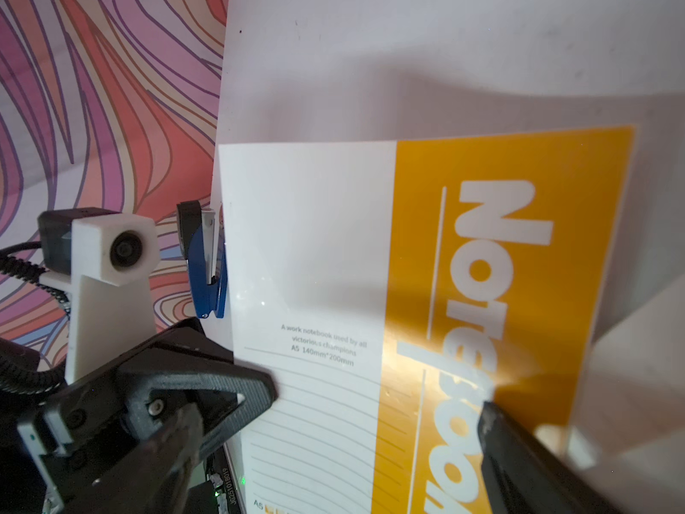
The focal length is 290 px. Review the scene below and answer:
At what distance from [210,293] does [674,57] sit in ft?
1.368

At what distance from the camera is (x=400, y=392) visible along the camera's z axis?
0.125 meters

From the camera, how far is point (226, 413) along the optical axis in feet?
0.505

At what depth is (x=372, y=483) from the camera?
14.4cm

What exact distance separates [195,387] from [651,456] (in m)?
0.176

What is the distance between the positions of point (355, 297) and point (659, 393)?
9.0cm

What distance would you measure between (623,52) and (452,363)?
0.099 m

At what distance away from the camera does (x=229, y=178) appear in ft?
0.419

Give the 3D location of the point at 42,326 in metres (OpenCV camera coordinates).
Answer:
(-0.473, 0.102, 0.454)

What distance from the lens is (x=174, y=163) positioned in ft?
1.533

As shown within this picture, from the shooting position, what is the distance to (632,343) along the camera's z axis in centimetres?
7.2

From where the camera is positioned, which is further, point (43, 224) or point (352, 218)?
point (43, 224)

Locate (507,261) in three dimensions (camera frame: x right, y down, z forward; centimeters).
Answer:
(5.3, 0.1, 9.3)

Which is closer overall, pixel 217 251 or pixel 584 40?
pixel 584 40

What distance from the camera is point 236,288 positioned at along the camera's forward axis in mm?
146

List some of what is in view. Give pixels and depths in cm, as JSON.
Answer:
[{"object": "cover", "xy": [309, 244], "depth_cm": 12.2}]

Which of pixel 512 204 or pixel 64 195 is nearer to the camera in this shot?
pixel 512 204

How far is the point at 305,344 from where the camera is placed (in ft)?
0.453
